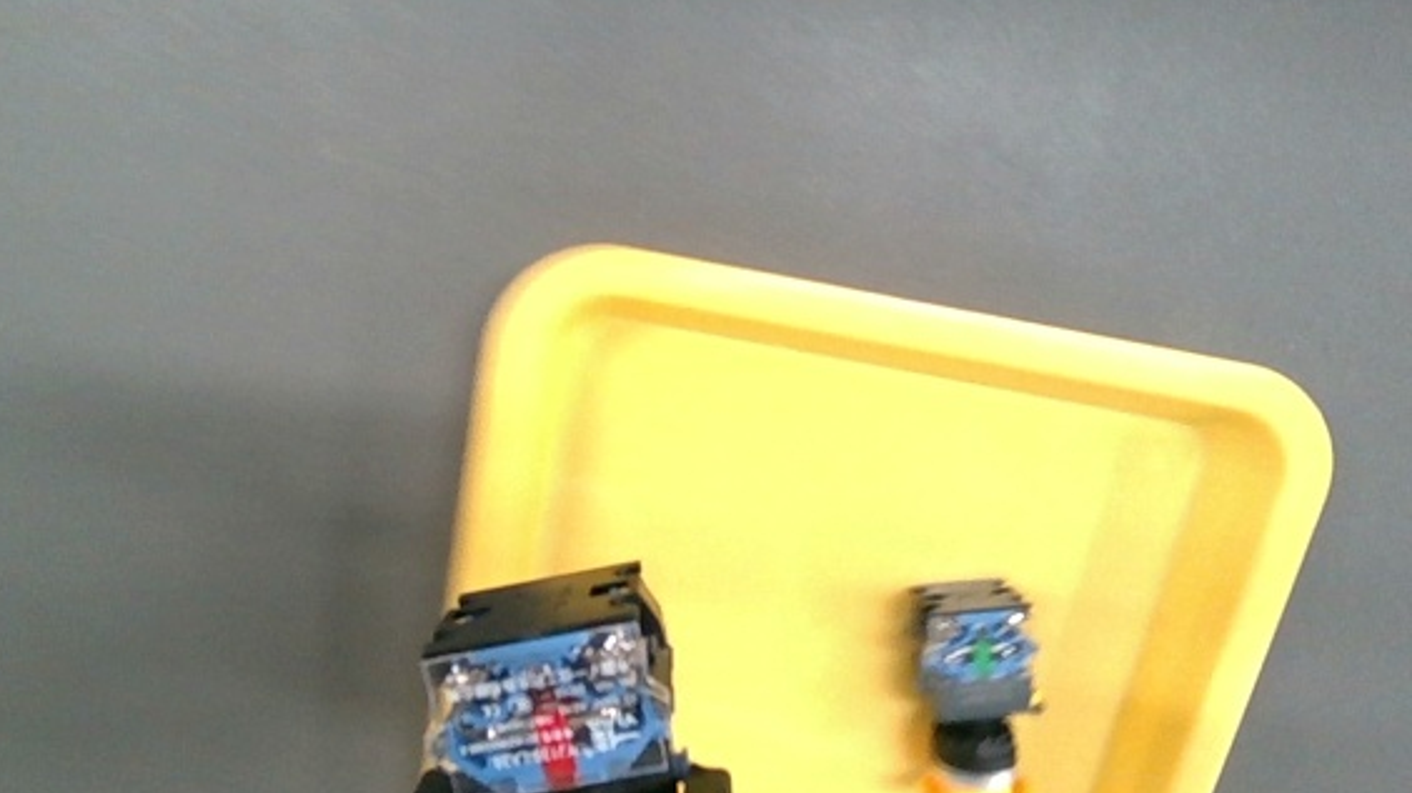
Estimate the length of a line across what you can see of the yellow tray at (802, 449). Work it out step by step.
Real size ≈ 26.8 cm
Edge pixels: (470, 453), (1243, 708)
Size in pixels = sqrt((1243 - 470)^2 + (708 - 453)^2) = 814 px
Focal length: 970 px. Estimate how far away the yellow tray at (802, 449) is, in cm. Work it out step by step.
Depth = focal length * real size / size in pixels = 970 * 26.8 / 814 = 31.9 cm
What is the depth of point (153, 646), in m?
0.358
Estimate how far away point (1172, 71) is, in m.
0.296
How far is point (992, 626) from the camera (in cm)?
31.7
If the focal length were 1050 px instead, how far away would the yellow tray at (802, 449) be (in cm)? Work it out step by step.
Depth = focal length * real size / size in pixels = 1050 * 26.8 / 814 = 34.6 cm
